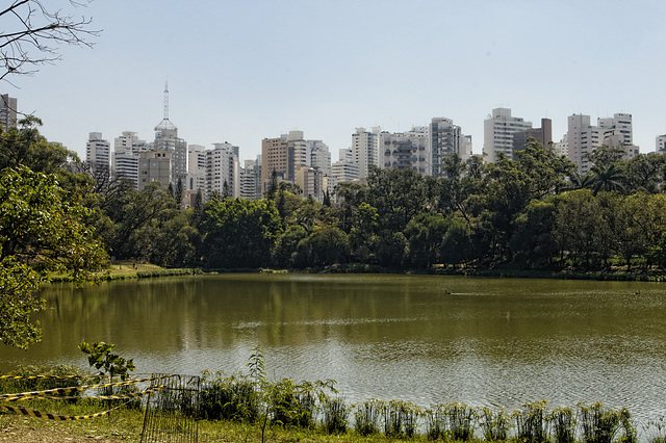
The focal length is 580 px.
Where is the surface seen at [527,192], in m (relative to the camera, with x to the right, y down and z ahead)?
(20.60, -3.04, 61.31)

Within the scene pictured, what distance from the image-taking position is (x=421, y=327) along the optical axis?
24.0 metres

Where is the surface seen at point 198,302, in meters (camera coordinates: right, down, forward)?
(-8.22, 4.92, 35.25)

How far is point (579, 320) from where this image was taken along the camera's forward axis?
82.4 ft

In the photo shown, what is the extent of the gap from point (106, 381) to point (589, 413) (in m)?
9.17

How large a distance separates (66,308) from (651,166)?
6349 cm

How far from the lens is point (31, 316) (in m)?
27.9

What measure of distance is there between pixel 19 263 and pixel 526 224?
51967 millimetres

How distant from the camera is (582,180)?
62.7 m

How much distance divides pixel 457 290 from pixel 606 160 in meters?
48.2

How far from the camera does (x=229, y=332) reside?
2305 centimetres

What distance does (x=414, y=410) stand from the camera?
9.92 m

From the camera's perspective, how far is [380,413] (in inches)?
396

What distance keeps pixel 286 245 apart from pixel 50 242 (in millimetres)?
65252

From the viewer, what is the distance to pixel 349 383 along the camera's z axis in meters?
14.7

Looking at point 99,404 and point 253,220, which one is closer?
point 99,404

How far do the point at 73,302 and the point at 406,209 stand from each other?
4844cm

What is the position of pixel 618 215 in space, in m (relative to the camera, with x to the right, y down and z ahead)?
(23.91, -0.48, 48.34)

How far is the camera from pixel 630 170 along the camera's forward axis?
218 ft

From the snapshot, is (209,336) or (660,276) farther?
(660,276)

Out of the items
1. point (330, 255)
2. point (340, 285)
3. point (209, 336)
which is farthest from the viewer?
point (330, 255)

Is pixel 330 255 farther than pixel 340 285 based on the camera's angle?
Yes

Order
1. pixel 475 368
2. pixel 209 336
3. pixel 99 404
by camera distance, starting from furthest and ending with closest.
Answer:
pixel 209 336
pixel 475 368
pixel 99 404
